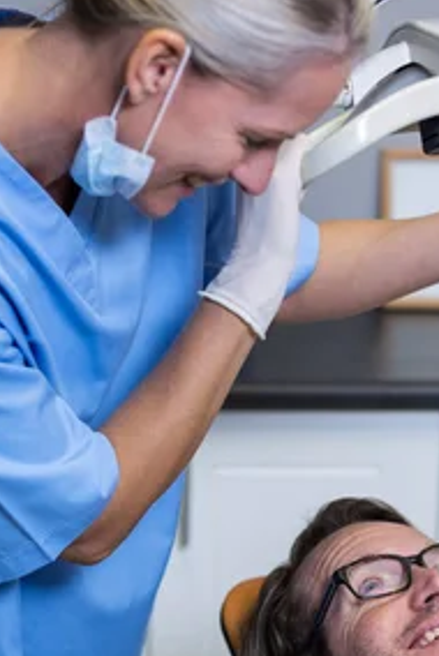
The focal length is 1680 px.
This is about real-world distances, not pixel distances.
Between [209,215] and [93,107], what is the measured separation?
14.4 inches

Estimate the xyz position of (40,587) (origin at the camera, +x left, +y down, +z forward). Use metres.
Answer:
(0.16, 0.24, 1.53)

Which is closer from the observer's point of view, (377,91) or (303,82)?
(303,82)

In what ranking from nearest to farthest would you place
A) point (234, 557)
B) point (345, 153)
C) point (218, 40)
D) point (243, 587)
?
point (218, 40) → point (345, 153) → point (243, 587) → point (234, 557)

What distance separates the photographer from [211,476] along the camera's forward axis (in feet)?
7.37

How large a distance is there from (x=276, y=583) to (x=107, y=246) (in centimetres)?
44

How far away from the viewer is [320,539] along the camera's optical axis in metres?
1.75

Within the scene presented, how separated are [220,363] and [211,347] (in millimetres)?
16

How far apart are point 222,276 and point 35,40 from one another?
28cm

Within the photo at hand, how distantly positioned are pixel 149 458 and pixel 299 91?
34 centimetres

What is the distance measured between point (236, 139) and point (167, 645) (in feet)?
3.78

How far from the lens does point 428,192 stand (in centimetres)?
263

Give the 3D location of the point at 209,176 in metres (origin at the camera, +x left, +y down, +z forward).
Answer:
(0.01, -0.12, 1.33)

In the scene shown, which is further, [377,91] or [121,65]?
[377,91]

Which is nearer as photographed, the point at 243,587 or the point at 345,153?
the point at 345,153

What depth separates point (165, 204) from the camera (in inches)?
53.9

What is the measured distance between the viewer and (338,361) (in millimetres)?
2345

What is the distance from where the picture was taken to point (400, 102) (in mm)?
1441

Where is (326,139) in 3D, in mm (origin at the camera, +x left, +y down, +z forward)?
(-94, -165, 1470)

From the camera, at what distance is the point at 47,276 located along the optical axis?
143cm

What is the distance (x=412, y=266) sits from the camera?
1731mm

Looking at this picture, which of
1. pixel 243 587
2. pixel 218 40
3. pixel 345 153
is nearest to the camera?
pixel 218 40

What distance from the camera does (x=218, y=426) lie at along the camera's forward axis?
2.21 meters
